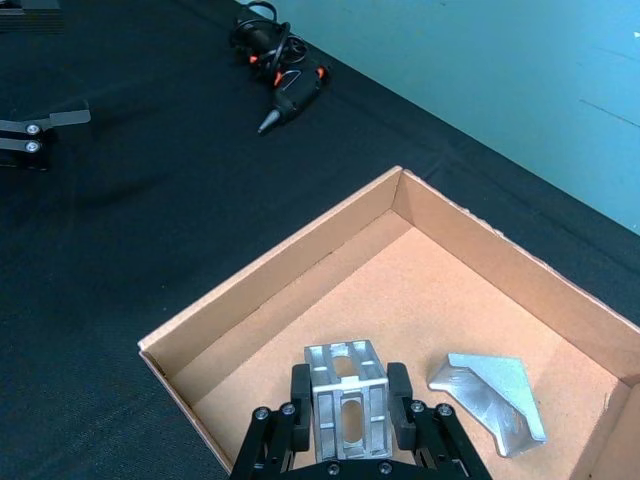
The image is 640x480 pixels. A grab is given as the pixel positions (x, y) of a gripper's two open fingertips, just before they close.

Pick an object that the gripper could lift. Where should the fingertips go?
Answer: [[423, 350], [544, 459]]

